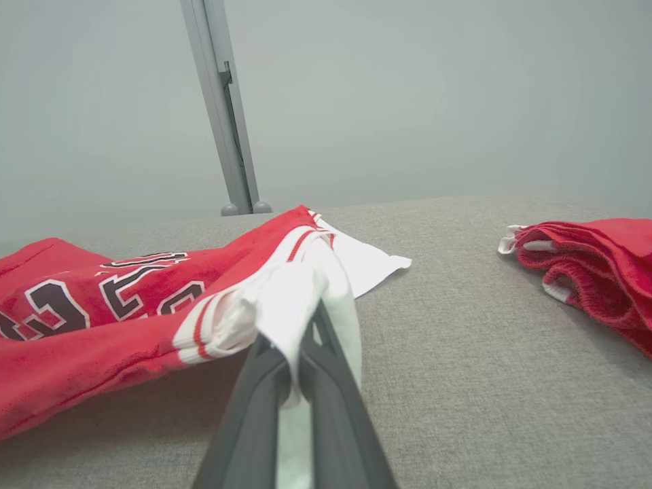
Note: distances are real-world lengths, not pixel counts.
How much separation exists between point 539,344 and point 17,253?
0.455 meters

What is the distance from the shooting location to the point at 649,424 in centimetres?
16.3

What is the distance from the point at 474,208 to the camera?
0.381m

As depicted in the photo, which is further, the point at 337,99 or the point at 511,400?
the point at 337,99

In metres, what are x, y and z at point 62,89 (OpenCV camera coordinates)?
(-0.485, -0.289, 0.581)

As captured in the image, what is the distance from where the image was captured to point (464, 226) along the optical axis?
1.116ft

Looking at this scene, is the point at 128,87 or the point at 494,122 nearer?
the point at 128,87

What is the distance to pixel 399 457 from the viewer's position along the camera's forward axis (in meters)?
0.152

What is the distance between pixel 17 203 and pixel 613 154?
1.259 m

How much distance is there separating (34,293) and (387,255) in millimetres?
254

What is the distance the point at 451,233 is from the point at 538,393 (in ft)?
0.567

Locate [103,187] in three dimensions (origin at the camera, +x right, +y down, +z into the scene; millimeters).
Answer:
(-482, -125, 686)

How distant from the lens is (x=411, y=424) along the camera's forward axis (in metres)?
0.165

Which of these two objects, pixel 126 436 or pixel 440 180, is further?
pixel 440 180

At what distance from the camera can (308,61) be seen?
1.942 feet

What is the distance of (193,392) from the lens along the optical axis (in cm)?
18.0

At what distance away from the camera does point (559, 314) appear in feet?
0.746
